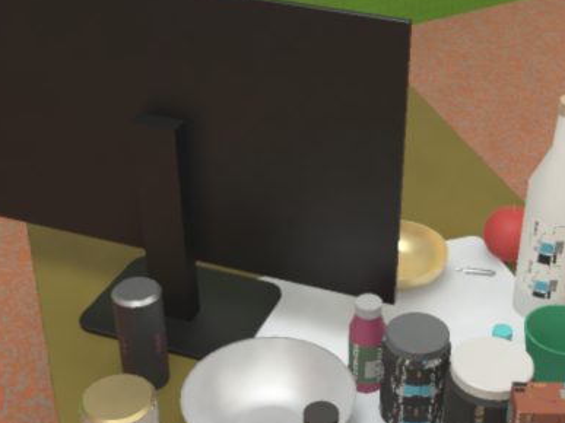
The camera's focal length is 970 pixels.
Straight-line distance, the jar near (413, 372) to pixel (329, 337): 0.216 m.
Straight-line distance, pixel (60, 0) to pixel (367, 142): 0.373 m.
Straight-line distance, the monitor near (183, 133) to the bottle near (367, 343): 0.315 m.
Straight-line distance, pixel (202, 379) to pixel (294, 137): 0.287 m.
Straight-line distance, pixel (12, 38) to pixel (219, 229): 0.321 m.
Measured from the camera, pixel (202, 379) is 1.091 m away.
